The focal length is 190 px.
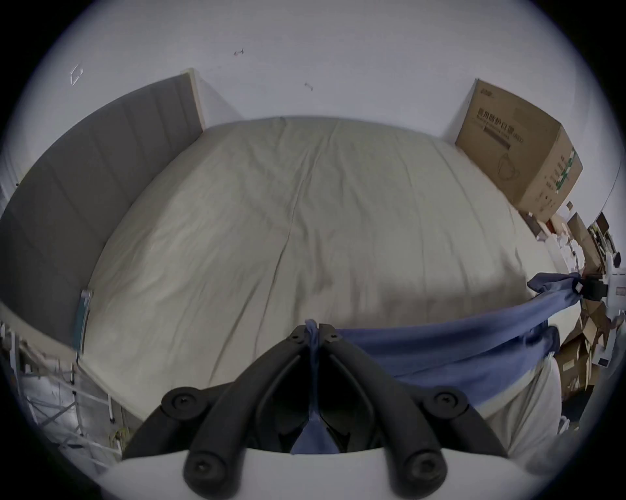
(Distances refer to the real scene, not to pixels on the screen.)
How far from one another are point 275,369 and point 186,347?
0.781 feet

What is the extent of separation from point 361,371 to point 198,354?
24.9 cm

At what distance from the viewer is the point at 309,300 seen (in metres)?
0.26

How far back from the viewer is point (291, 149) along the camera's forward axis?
53.0cm

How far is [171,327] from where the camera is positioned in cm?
21.9

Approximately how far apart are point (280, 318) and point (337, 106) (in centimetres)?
100.8

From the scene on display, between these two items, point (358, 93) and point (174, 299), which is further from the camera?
point (358, 93)

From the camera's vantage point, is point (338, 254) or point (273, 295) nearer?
point (273, 295)

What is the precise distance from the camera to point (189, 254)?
299 mm

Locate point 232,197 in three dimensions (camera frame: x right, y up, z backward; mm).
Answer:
(-186, 123, -390)

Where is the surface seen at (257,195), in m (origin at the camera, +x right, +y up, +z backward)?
(-0.125, 0.125, -0.392)

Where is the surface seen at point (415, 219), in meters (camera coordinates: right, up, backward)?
(0.222, 0.068, -0.362)

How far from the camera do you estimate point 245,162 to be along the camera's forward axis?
48.4cm

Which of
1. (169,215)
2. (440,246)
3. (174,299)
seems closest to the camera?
(174,299)

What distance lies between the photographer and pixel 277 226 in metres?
0.34

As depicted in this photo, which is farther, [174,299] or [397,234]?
[397,234]

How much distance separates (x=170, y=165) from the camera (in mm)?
525

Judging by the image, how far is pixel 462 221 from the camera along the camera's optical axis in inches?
14.71

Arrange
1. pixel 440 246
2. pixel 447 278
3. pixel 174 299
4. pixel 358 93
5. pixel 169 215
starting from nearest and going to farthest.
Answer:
1. pixel 174 299
2. pixel 447 278
3. pixel 440 246
4. pixel 169 215
5. pixel 358 93

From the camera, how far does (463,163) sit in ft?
2.06

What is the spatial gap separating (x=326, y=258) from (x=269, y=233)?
4.46 inches

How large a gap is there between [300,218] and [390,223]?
181 millimetres

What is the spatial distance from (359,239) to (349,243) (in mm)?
22
